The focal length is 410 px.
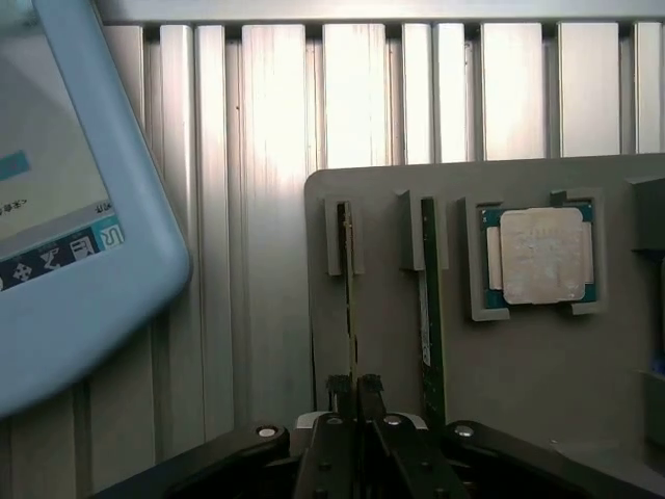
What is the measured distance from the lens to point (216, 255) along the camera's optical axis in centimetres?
20.1

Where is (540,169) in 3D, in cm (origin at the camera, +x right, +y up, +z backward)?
(10.3, 4.1, -19.9)

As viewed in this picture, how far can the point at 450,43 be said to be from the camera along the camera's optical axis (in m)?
0.204

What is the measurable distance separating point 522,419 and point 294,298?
0.126 m

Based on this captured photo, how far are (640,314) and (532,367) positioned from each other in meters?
0.060

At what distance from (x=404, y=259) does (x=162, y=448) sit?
0.498 ft

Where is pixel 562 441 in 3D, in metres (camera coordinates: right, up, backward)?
(0.114, -0.092, -0.199)

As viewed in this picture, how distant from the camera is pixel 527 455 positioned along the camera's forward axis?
0.288 ft

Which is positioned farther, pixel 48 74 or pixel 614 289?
pixel 614 289

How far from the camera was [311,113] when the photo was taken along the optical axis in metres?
0.204

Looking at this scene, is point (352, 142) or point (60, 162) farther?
point (352, 142)

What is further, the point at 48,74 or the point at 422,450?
the point at 48,74

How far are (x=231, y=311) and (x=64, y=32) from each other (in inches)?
5.38

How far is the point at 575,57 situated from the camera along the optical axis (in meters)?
0.206

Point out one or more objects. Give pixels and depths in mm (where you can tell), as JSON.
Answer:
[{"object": "grey holder", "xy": [384, 313], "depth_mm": 196}, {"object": "ram", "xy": [350, 301]}, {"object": "light-blue pendant", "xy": [62, 261], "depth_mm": 163}, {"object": "slatted aluminium table", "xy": [271, 125], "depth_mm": 202}, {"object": "square silver processor", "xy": [539, 255], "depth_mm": 184}]

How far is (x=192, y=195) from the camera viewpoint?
201 millimetres

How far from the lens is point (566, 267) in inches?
7.28

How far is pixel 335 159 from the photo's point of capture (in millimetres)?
202
